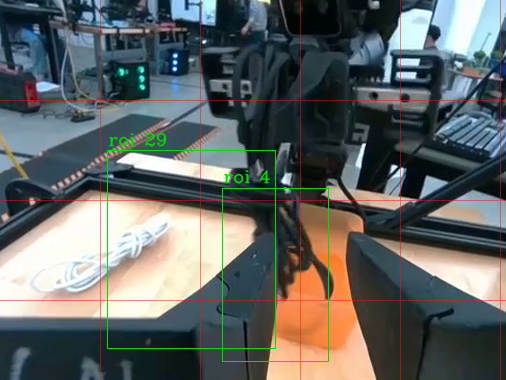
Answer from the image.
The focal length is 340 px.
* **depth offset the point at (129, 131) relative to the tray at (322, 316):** 301 cm
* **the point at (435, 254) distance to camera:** 50 cm
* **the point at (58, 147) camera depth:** 281 cm
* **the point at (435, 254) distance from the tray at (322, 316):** 29 cm
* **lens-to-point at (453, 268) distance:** 47 cm
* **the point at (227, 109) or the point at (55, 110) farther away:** the point at (55, 110)
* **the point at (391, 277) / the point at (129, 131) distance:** 351 cm
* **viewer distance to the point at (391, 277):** 7 cm
